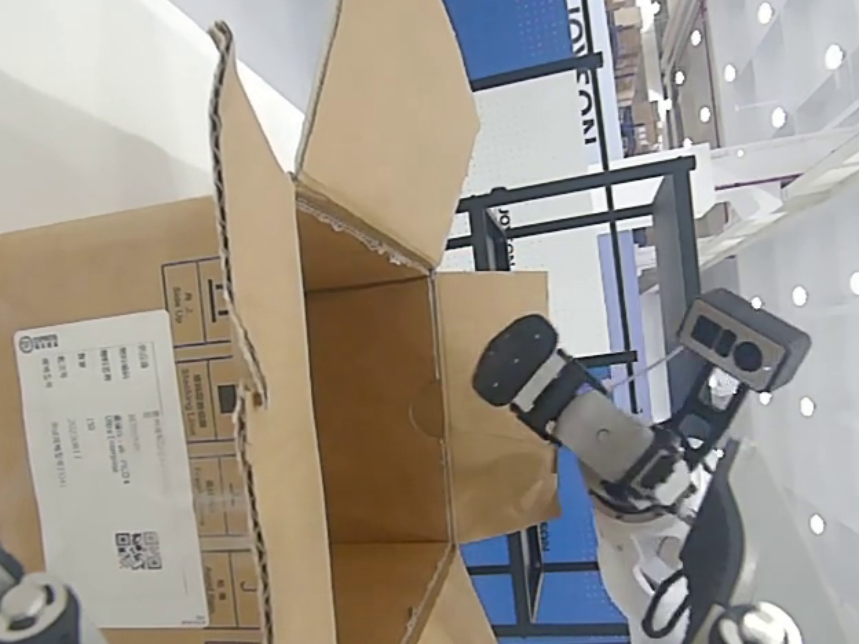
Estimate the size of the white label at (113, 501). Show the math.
Actual size ≈ 12.7 cm
Edges: (89, 320), (130, 626)
Size in pixels = √((130 - 89)² + (626 - 320)²) = 309 px
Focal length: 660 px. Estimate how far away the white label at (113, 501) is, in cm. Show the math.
Depth = focal length · actual size / size in pixels = 660 · 12.7 / 309 = 27.1 cm
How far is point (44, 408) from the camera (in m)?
0.27
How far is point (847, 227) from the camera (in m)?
4.98
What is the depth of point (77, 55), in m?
0.37
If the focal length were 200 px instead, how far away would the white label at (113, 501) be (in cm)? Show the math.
Depth = focal length · actual size / size in pixels = 200 · 12.7 / 309 = 8.2 cm
